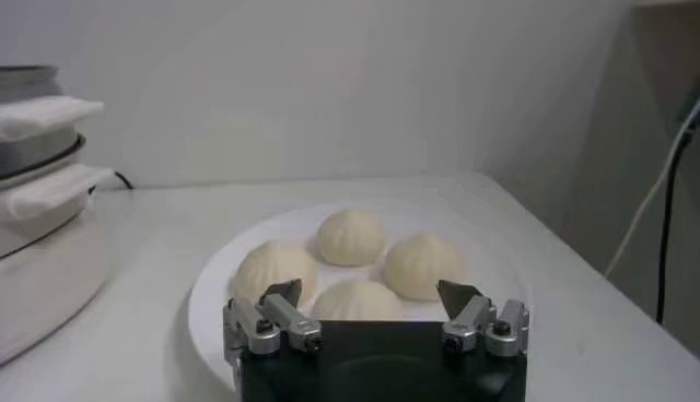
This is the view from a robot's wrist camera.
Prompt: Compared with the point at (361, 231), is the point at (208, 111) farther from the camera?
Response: yes

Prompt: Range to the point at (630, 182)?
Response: 0.619 m

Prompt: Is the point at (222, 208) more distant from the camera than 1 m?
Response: no

